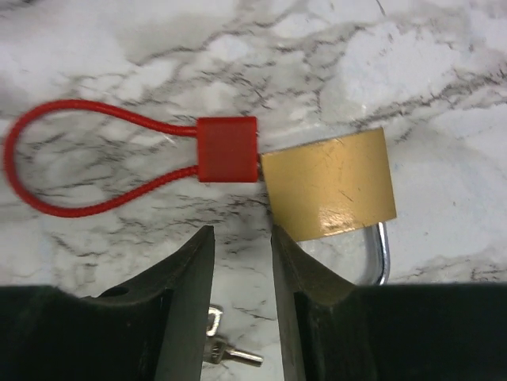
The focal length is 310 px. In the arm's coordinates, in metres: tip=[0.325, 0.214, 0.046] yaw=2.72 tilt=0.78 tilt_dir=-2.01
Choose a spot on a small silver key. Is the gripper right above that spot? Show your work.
Small silver key: pixel (219, 351)
Going straight down, the gripper lands at: (244, 221)
Gap right in the image ≈ -0.017 m
Gap up in the image ≈ -0.081 m
Image right, in the arm's axes = (cos(yaw), sin(yaw)) = (cos(2.72), sin(2.72)) = (-0.912, 0.409)
Image up, in the arm's axes = (-sin(yaw), cos(yaw)) = (-0.409, -0.912)
Move = gap right · image right + gap up · image up = -0.017 · (-0.912, 0.409) + (-0.081) · (-0.409, -0.912) = (0.049, 0.067) m
New position = tip + move = (0.325, 0.214) + (0.049, 0.067) = (0.374, 0.281) m
Distance to move = √(0.049² + 0.067²) = 0.083 m
Lined up (within 0.02 m)? 0.083 ≥ 0.02, so no
